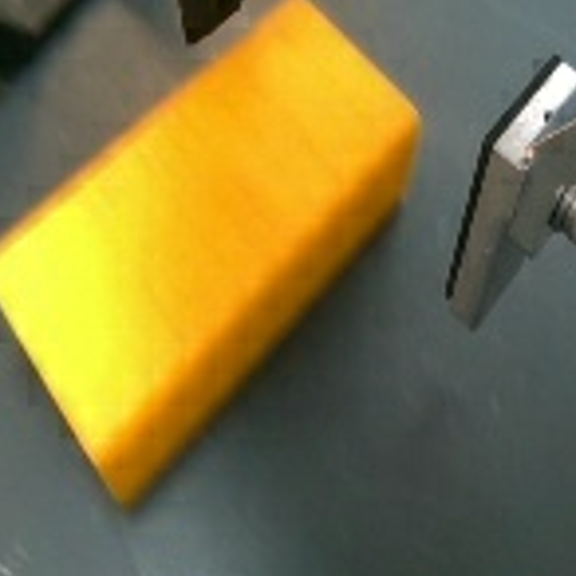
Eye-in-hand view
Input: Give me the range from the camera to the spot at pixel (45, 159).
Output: 0.184 m.
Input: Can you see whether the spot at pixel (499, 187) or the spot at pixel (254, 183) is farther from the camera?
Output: The spot at pixel (254, 183).
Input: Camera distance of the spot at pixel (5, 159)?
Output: 0.183 m.
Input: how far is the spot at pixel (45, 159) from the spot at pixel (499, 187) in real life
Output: 0.132 m.
